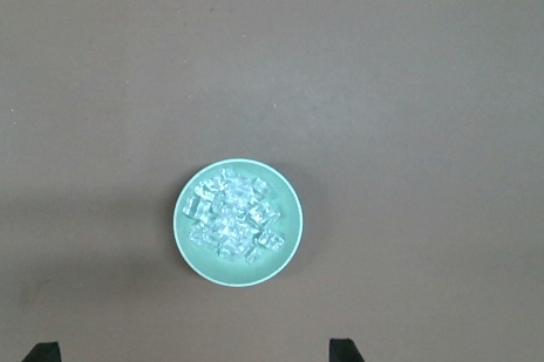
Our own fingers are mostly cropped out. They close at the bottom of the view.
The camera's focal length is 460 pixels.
fingers to the pale green bowl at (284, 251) forward along the approach axis ... 321 mm
the pale green bowl L/R of the gripper ... right
